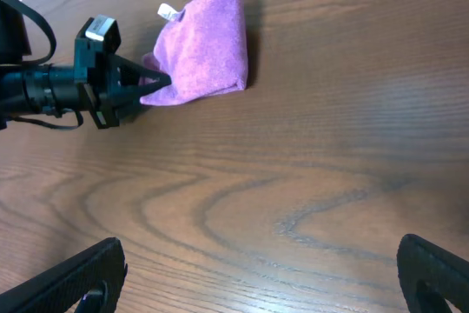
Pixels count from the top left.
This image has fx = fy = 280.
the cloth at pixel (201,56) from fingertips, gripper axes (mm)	left: 65 / up: 40 / forward: 272
